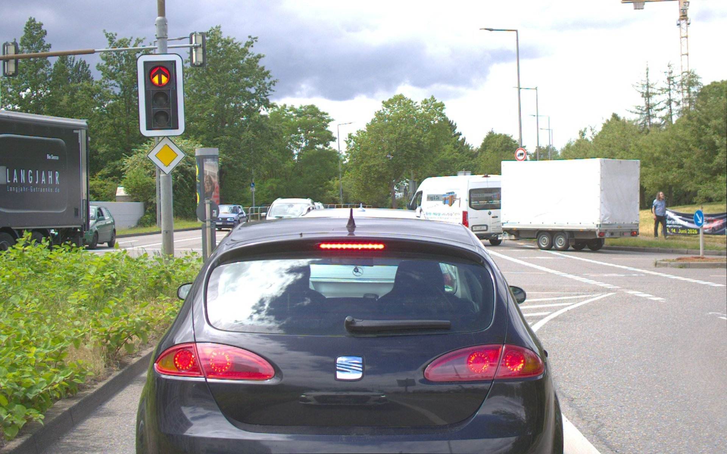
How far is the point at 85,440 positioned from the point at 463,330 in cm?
408

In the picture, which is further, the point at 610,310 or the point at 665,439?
the point at 610,310

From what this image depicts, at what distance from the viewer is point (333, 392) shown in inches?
188

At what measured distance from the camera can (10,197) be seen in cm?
2637

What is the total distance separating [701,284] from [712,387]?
14.0 meters

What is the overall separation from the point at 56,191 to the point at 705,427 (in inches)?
832

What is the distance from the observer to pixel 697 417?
9.40 meters

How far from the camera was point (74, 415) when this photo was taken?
854 centimetres

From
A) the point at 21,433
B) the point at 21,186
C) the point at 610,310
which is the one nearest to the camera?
the point at 21,433

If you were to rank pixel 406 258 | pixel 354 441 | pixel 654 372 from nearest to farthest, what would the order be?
pixel 354 441
pixel 406 258
pixel 654 372

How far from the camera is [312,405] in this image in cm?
479

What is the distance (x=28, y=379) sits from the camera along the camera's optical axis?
326 inches

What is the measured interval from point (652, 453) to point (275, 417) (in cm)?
394

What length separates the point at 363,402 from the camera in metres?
4.77

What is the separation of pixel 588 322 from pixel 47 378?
390 inches

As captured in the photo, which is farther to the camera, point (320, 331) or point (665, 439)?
point (665, 439)

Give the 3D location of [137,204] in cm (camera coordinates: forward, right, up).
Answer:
(7958, -1372, 108)

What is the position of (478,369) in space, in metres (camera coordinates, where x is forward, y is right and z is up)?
(4.75, 0.43, -0.54)

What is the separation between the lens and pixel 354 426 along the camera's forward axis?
4.75 metres

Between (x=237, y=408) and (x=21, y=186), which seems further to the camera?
(x=21, y=186)

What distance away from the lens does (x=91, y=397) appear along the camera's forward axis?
924 centimetres

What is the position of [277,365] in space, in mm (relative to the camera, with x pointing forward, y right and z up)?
(4938, -319, -543)

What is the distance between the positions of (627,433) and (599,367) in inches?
139
